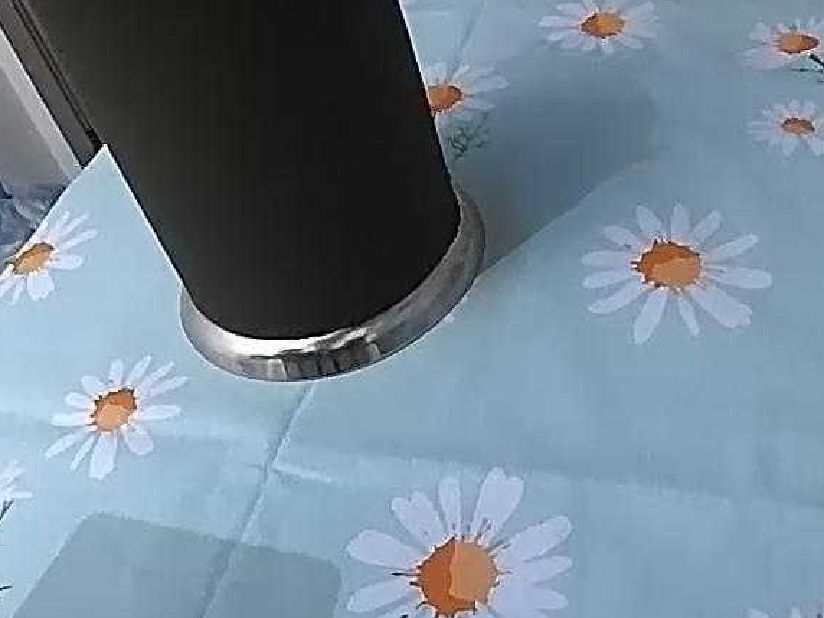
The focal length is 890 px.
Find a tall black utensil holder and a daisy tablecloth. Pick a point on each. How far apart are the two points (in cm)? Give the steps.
Tall black utensil holder: pixel (247, 108), depth: about 23.8 cm
Daisy tablecloth: pixel (509, 467), depth: about 25.4 cm
Offset in the image plane: about 12.7 cm
Depth offset = 25.4 - 23.8 = 1.6 cm
Total distance = sqrt(offset in the image plane^2 + depth offset^2) = sqrt(12.7^2 + 1.6^2) = 12.8 cm
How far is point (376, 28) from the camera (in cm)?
24.3
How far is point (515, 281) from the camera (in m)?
0.302
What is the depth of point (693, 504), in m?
0.223
